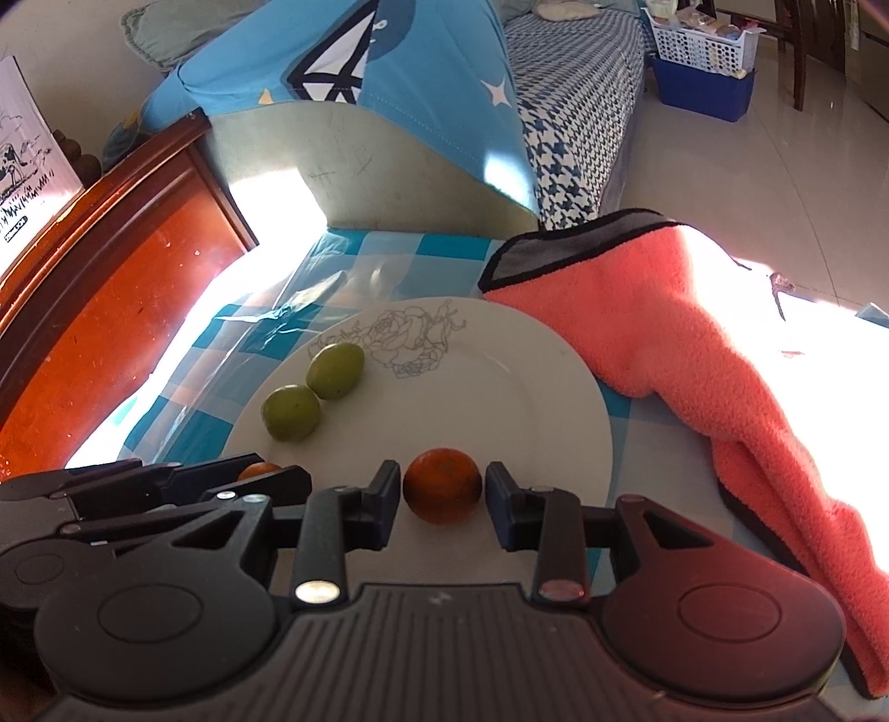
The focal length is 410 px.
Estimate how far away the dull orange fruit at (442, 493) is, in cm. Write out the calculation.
Real size ≈ 2.7 cm
Edges: (442, 448), (442, 524)
Size in the image = 524 − 448 = 76 px
Depth = focal length × real size / size in the image = 410 × 2.7 / 76 = 14.6 cm
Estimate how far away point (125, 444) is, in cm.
28.0
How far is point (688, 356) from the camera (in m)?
0.155
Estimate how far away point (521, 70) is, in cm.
45.0
